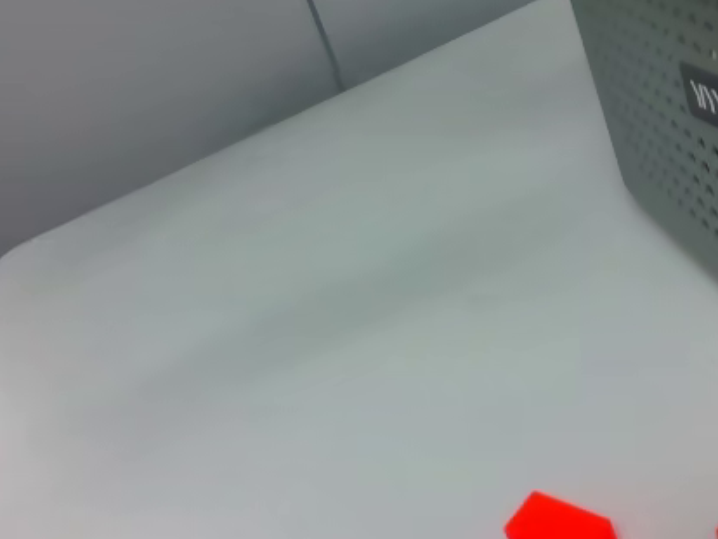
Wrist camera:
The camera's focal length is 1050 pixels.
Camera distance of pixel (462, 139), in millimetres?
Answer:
about 664 millimetres
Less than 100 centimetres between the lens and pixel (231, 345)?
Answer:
yes
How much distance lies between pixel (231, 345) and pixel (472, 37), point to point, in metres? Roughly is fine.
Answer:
about 0.36 metres
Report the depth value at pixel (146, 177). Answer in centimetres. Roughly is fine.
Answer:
about 89 centimetres
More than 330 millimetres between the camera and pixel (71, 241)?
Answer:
yes
